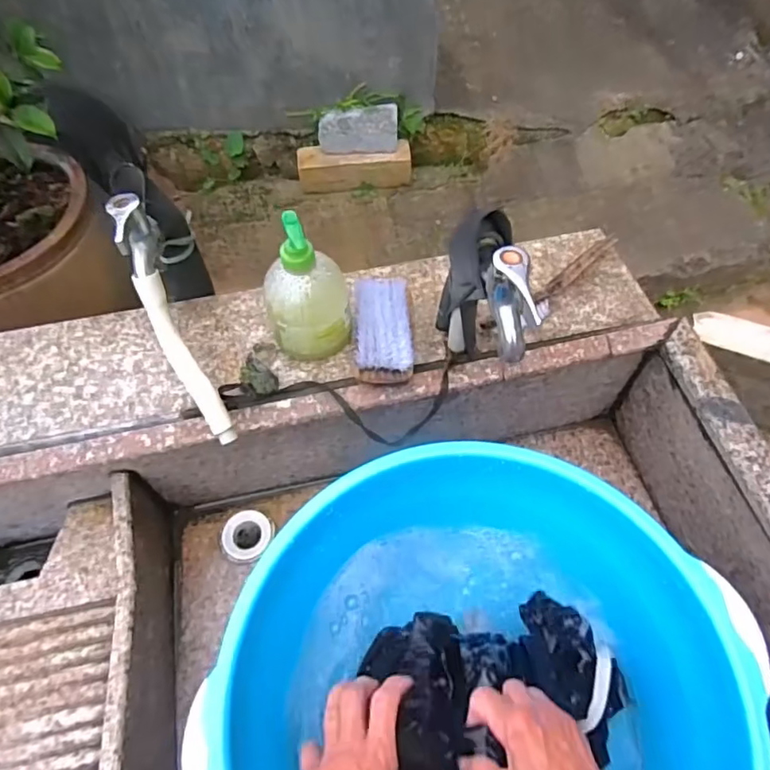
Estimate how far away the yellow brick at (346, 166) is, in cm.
133.3
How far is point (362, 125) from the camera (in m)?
1.266
